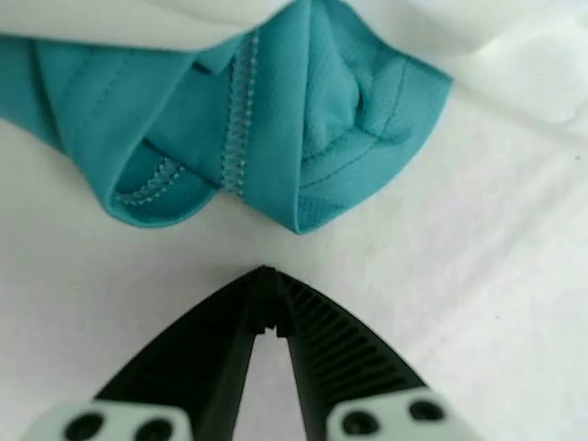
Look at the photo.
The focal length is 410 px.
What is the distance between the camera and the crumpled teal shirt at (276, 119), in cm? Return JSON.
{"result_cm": 9.5}
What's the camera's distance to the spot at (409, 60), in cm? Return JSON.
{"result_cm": 9.8}
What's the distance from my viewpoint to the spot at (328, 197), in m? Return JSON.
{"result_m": 0.107}
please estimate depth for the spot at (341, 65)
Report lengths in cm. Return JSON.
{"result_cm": 9.7}
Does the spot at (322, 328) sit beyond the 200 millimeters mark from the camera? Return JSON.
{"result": false}
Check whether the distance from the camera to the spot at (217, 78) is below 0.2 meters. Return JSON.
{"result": true}
